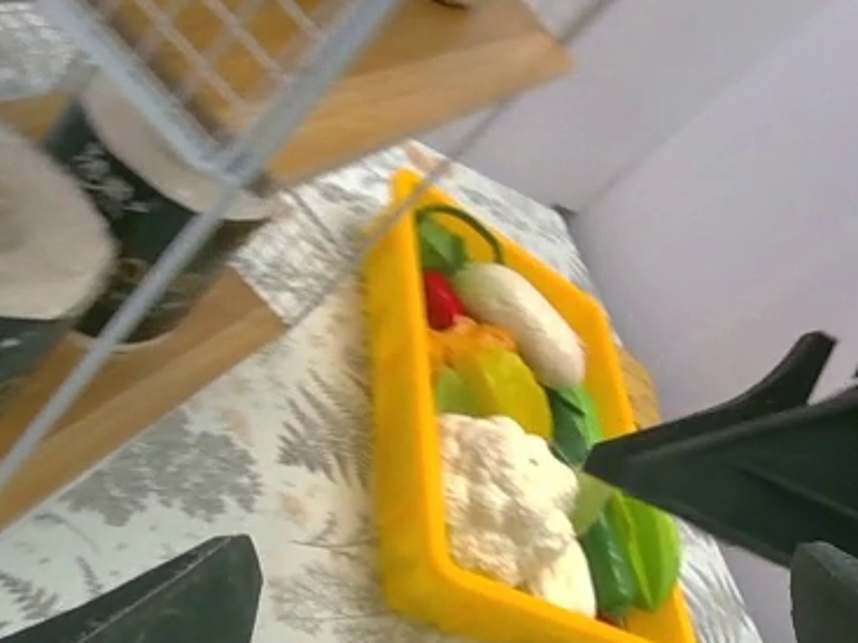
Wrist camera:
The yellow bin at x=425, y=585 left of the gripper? yes
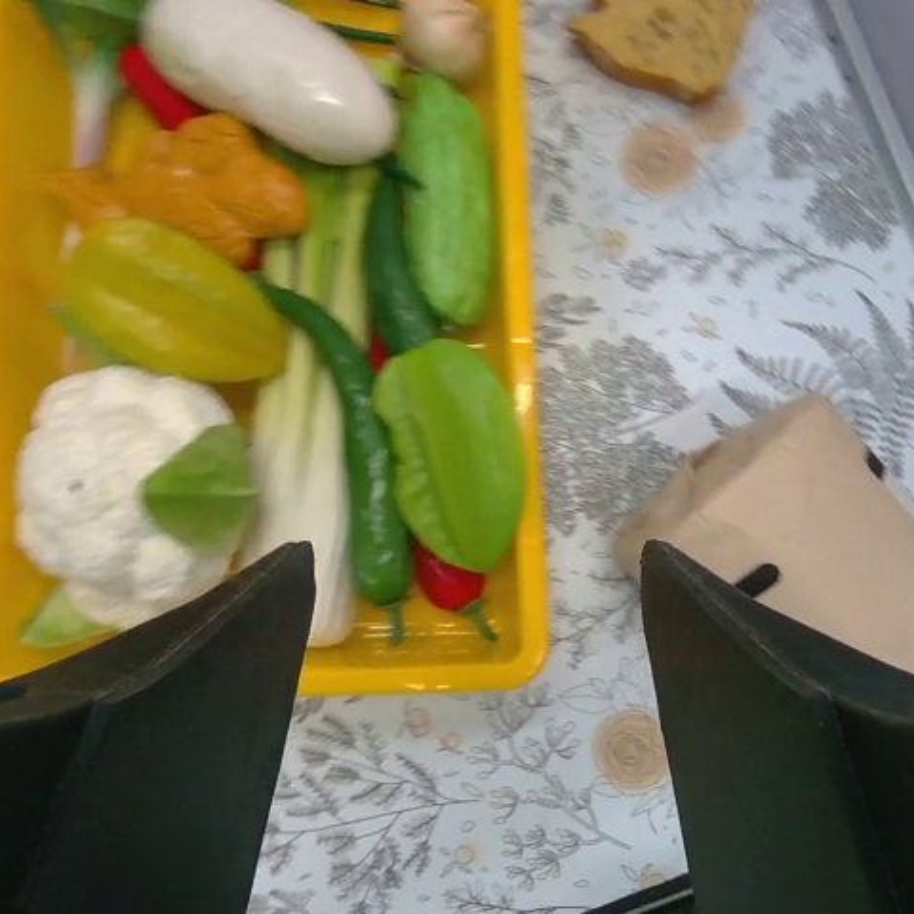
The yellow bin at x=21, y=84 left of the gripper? yes
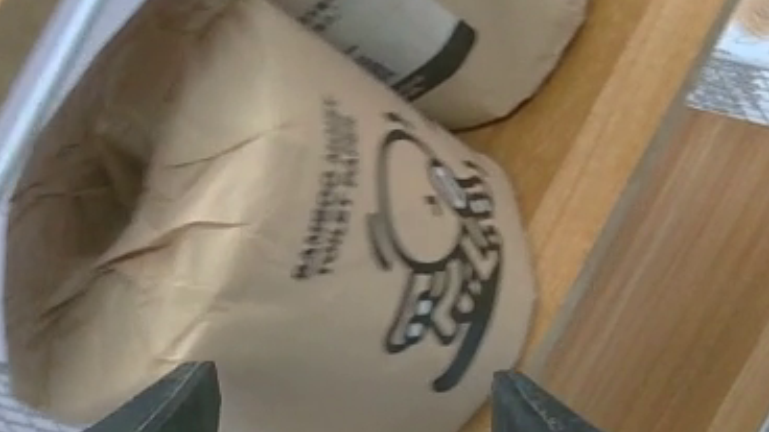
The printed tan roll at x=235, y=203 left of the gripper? yes
